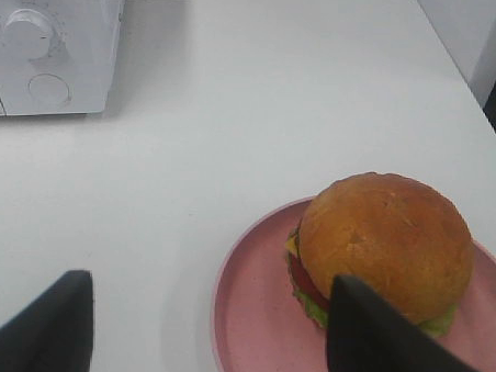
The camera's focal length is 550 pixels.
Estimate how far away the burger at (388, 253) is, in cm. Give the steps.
True size ≈ 11.5 cm
Edge pixels: (286, 245), (473, 260)
Size in pixels = √((473 - 286)² + (260 - 245)²) = 188 px
Distance from the camera = focal length · true size / size in pixels = 550 · 11.5 / 188 = 33.6 cm
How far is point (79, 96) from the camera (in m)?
0.504
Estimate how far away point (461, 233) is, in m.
0.316
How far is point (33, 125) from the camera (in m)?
0.531
